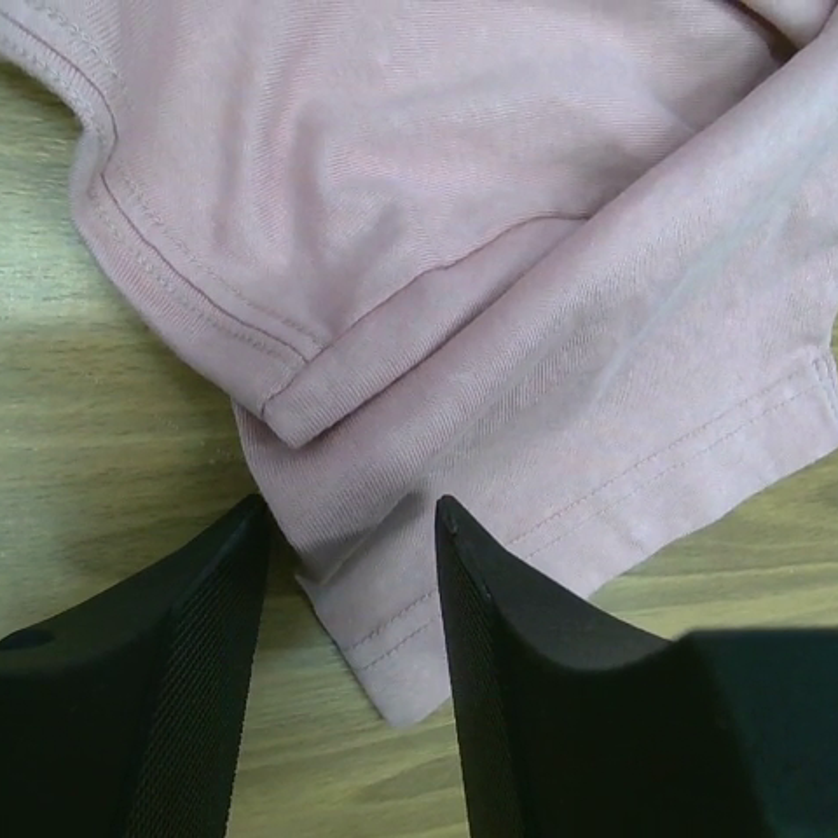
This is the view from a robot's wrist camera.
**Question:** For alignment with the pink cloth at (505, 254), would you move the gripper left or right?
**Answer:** Right, I think.

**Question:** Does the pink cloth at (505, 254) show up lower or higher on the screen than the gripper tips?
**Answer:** The pink cloth at (505, 254) is higher in the photo.

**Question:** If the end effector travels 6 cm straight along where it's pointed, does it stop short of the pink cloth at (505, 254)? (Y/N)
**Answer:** N

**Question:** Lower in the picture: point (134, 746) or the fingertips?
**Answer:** Point (134, 746) is lower in the picture.

